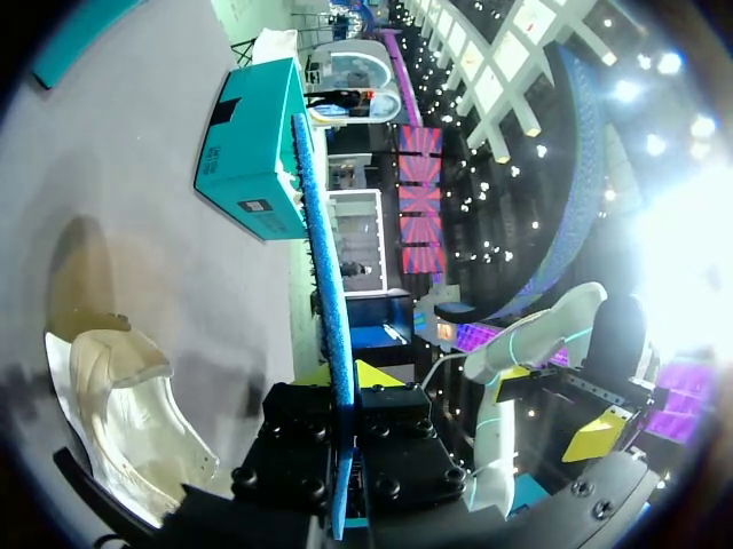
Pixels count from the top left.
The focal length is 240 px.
Measured from the camera, the surface at x=192, y=292 is 0.30m away.
Measured from the camera, the surface at x=393, y=316 is 7.14m away.
Measured from the camera, the surface at x=367, y=233 is 7.40m away.
Measured from the camera, the surface at x=509, y=302 is 4.59m away.
Measured from the camera, the surface at x=486, y=90 is 4.41m away.
Measured from the camera, the surface at x=460, y=236 is 7.12m away.
Measured in 3D, the distance from the surface at x=192, y=292 to the surface at x=367, y=233 is 7.23m.
